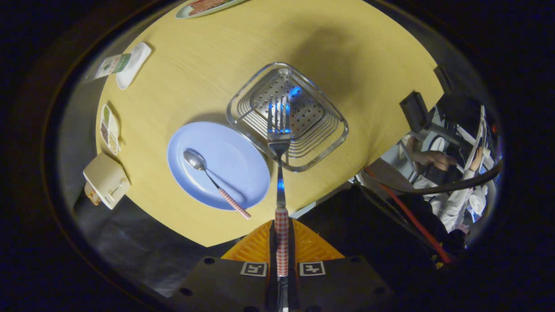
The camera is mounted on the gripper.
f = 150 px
Find the distance between the point at <405, 166> and the camera. Answer in cm. Tell me briefly. The camera is 95.5 centimetres from the point at <405, 166>.
how far the point at <347, 147> from the point at <201, 238>
Answer in cm. Tell me briefly. Best guess: 48.7 centimetres.
what's the real distance the point at <361, 118> to the point at <193, 198>
Answer in cm. Tell me briefly. Somewhere around 36.4 centimetres.
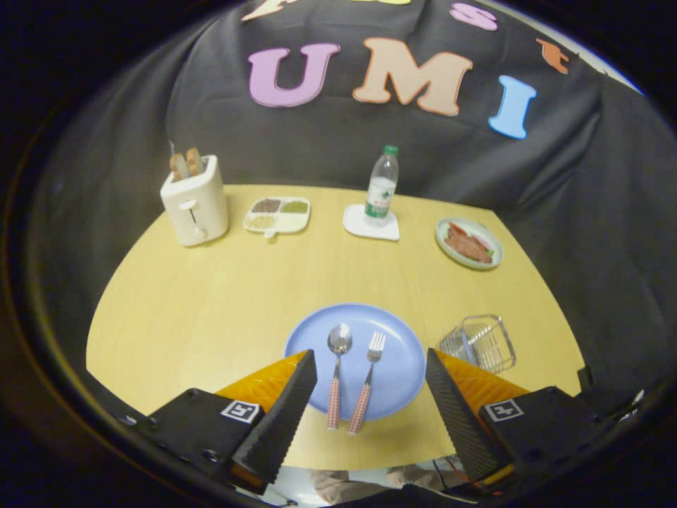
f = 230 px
Find the distance between the point at <263, 259> and the camera. Answer in cm. Tell me briefly. The camera is 41.7 centimetres from the point at <263, 259>.
how far the point at <328, 327> from the point at <357, 306>
Answer in cm. Tell me briefly. Best guess: 5.5 centimetres.
what's the real distance the point at <541, 263> to the point at <249, 238>
Answer in cm. Tell me briefly. Somewhere around 107.8 centimetres.
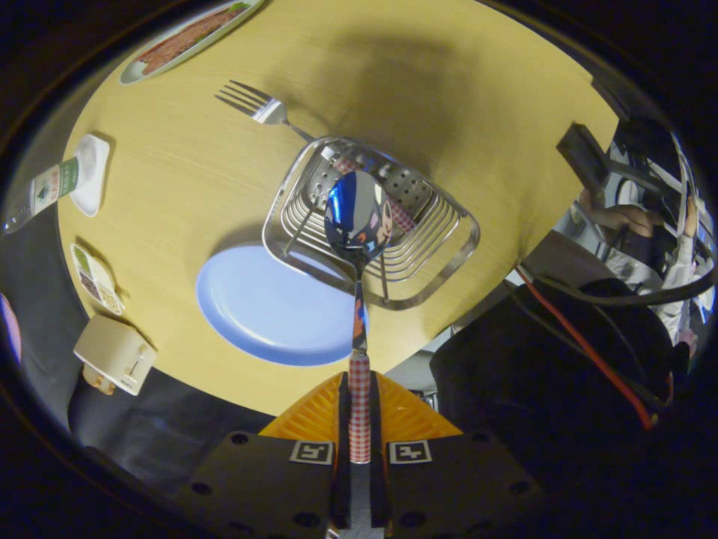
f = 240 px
Find the distance between the point at <315, 401> and the camera. Answer in cm. Tell me briefly. The camera is 10.2 centimetres from the point at <315, 401>.
how far the point at <315, 401> from the point at <159, 322>
Answer in cm. Tell me briefly. Best guess: 37.1 centimetres.
what's the real distance the point at <375, 114> to the point at <277, 305>
Answer in cm. Tell me briefly. Somewhere around 23.8 centimetres.
